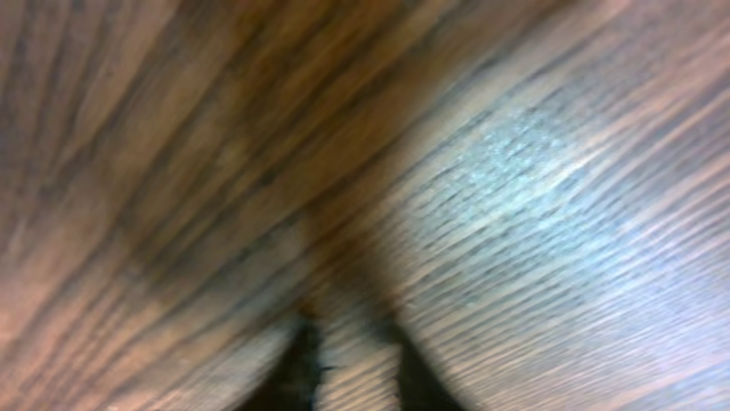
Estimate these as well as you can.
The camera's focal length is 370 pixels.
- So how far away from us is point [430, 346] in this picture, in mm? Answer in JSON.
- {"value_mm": 104}
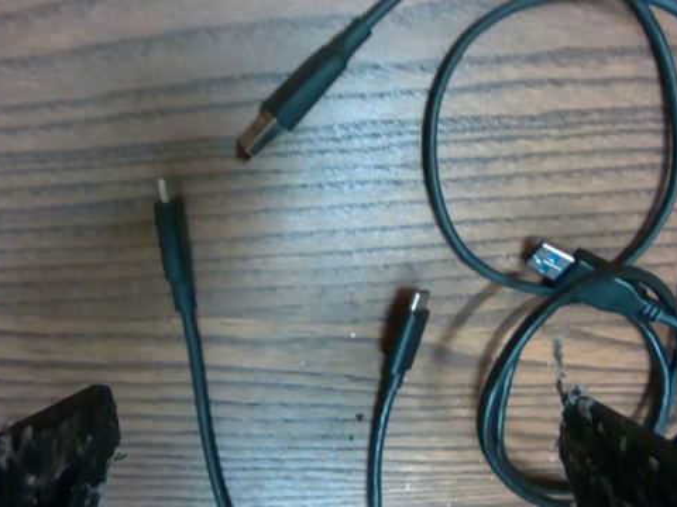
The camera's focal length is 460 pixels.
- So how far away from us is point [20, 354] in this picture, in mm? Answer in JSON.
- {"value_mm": 139}
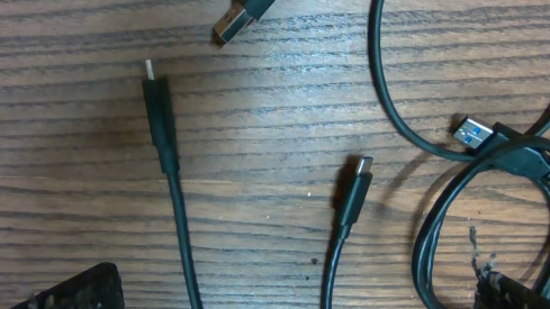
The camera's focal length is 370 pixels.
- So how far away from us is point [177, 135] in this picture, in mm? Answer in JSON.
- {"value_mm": 141}
